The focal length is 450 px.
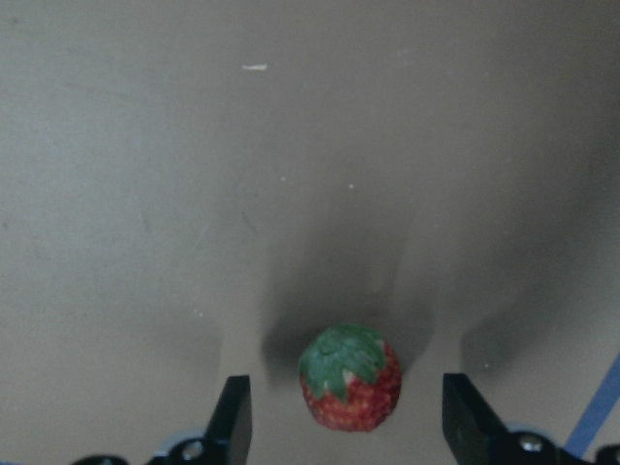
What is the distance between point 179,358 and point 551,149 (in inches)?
5.42

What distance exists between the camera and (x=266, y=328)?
0.154 m

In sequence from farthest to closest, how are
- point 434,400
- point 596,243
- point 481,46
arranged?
point 434,400 > point 596,243 > point 481,46

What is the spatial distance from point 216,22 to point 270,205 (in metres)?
0.052

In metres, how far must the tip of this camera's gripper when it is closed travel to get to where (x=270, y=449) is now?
0.040

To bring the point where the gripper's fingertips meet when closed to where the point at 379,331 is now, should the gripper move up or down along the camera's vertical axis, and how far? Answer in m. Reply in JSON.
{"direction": "up", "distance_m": 0.025}

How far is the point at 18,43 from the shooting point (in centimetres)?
12.0

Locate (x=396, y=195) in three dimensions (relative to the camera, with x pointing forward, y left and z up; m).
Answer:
(0.137, -0.026, 0.012)

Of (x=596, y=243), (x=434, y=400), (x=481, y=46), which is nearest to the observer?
(x=481, y=46)

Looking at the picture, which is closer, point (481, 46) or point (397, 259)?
point (481, 46)

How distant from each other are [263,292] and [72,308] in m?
0.064

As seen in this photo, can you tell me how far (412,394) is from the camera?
0.540ft

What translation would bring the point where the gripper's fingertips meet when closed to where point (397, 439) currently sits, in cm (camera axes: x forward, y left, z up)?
(1.2, -2.1, -2.1)

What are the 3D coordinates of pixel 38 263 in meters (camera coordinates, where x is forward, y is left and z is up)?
(0.143, 0.087, -0.010)

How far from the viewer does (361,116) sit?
0.420 feet

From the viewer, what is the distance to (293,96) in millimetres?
126

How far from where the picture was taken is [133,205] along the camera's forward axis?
137 mm

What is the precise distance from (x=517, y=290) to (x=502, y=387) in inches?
1.57

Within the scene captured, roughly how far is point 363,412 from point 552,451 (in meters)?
0.049

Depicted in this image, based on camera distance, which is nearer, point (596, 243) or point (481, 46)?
point (481, 46)

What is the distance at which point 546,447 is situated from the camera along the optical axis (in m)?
0.105

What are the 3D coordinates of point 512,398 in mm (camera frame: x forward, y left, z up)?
(166, -74, -61)

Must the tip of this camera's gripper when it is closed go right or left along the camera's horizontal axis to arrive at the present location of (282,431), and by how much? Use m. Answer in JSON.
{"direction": "left", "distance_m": 0.023}

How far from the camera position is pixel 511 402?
0.166m

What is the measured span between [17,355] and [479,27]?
0.180 meters

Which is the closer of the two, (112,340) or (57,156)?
(57,156)

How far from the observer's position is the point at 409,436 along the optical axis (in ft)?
0.563
